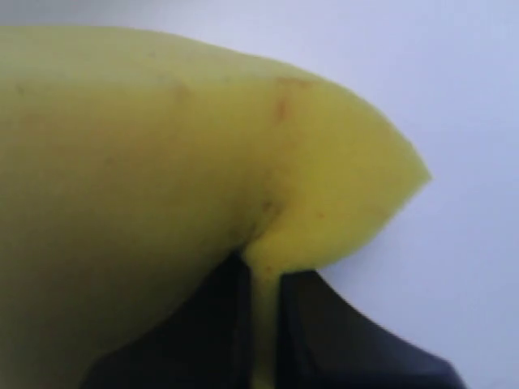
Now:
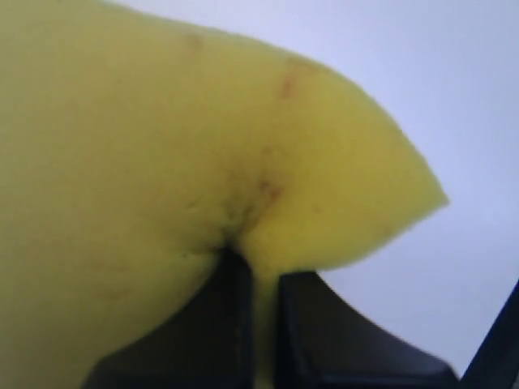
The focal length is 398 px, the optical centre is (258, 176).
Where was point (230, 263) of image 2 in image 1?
on the gripper
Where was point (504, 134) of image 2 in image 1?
out of view
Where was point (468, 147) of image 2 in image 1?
out of view
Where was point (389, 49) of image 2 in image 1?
out of view
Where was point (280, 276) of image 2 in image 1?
on the gripper
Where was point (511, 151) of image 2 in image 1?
out of view
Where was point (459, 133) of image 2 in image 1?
out of view
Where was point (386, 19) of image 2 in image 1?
out of view
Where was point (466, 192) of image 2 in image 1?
out of view
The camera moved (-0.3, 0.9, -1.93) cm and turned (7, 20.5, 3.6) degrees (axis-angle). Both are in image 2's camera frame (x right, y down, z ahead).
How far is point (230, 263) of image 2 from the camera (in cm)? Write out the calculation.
Same point in image 1: it moves with the camera, so can't triangulate
Depth ~ 9.7 cm
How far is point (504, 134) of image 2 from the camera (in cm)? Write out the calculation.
Same point in image 1: out of view, so can't triangulate
Depth ~ 19.4 cm
